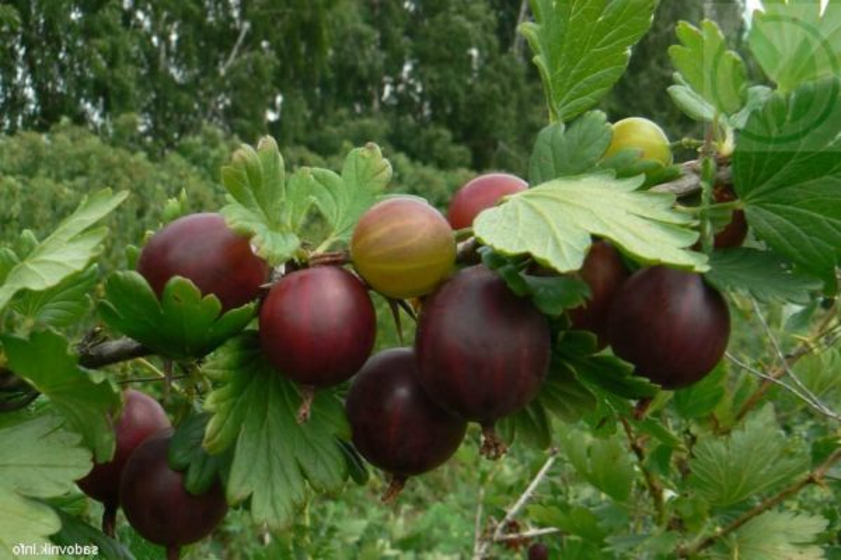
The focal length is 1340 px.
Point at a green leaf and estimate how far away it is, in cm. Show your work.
Location: (583, 217)
Edges: (477, 217), (695, 234)
Apparent size = √((695 − 477)² + (234 − 217)²) = 219 px
Real size ≈ 3.3 cm
Distance = focal length × real size ÷ apparent size = 1340 × 3.3 ÷ 219 = 20.2 cm
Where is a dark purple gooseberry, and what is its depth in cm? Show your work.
Location: (481, 350)
Edges: (467, 269), (499, 454)
Apparent size = √((499 − 467)² + (454 − 269)²) = 188 px
Real size ≈ 2.9 cm
Distance = focal length × real size ÷ apparent size = 1340 × 2.9 ÷ 188 = 20.7 cm
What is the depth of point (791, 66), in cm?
22.1
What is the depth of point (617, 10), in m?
0.226
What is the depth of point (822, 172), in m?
0.214
